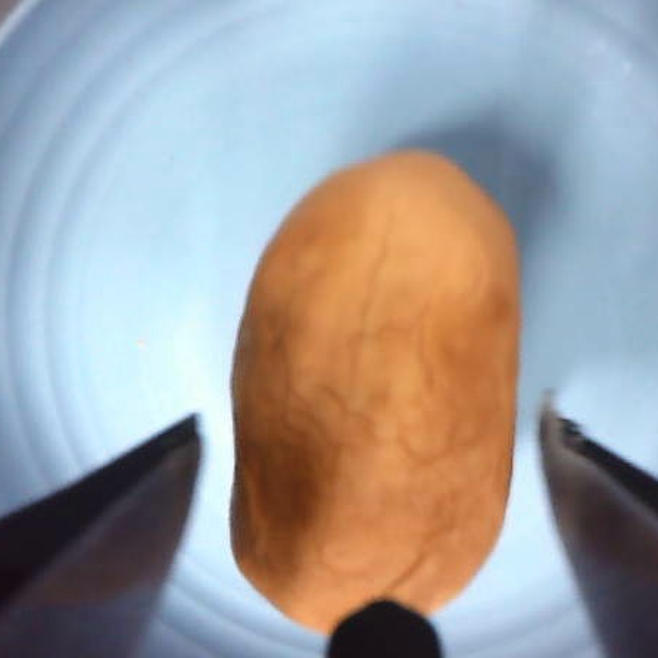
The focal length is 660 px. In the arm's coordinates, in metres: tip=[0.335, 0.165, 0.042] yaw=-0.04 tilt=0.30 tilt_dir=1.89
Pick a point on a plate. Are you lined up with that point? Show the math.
Plate: pixel (69, 246)
Spot straight below the gripper: (373, 430)
Error right in the picture: about -0.074 m
Error up in the picture: about 0.035 m
Picture right, in the arm's axes = (cos(yaw), sin(yaw)) = (cos(-0.04), sin(-0.04)) = (0.999, -0.040)
Picture up, in the arm's axes = (-sin(yaw), cos(yaw)) = (0.040, 0.999)
Move = error right * picture right + error up * picture up = -0.074 * (0.999, -0.040) + 0.035 * (0.040, 0.999) = (-0.073, 0.038) m
Goal = tip + move = (0.335, 0.165) + (-0.073, 0.038) = (0.262, 0.203) m
Length of the move = sqrt((-0.073)^2 + 0.038^2) = 0.082 m
Lined up (within 0.02 m)? 0.082 >= 0.02, so no
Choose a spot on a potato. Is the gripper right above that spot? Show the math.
Potato: pixel (377, 454)
Spot straight below the gripper: (373, 430)
Error right in the picture: about 0.004 m
Error up in the picture: about 0.004 m
Picture right, in the arm's axes = (cos(yaw), sin(yaw)) = (cos(-0.04), sin(-0.04)) = (0.999, -0.040)
Picture up, in the arm's axes = (-sin(yaw), cos(yaw)) = (0.040, 0.999)
Move = error right * picture right + error up * picture up = 0.004 * (0.999, -0.040) + 0.004 * (0.040, 0.999) = (0.004, 0.004) m
Goal = tip + move = (0.335, 0.165) + (0.004, 0.004) = (0.339, 0.169) m
Length of the move = sqrt(0.004^2 + 0.004^2) = 0.006 m
Lined up (within 0.02 m)? 0.006 < 0.02, so yes
